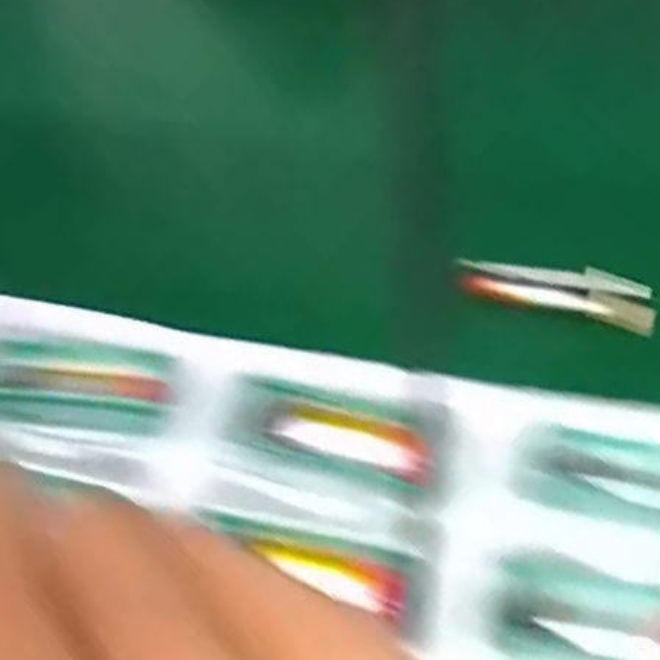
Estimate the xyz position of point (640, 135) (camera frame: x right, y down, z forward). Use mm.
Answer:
(229, -144, 659)

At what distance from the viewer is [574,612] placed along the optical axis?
11.93 inches

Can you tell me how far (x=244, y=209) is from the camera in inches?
34.53

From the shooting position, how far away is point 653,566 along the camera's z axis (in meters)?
0.324

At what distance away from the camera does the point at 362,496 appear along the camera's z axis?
1.116 feet

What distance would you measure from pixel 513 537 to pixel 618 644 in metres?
0.051

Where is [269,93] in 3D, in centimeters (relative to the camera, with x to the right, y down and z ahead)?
(-5.6, -21.6, 80.0)

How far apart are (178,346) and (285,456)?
64 millimetres

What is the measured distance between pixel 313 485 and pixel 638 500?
0.121 m

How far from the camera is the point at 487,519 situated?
333mm

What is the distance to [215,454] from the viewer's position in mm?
339

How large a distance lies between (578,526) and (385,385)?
0.293 ft

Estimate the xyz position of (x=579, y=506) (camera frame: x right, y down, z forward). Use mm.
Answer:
(93, 66, 334)

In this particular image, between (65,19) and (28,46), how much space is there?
4.8 centimetres

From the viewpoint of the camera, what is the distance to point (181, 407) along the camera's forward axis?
0.343 metres

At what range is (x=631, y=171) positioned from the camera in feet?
2.184

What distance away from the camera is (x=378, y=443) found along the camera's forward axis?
34.6 cm
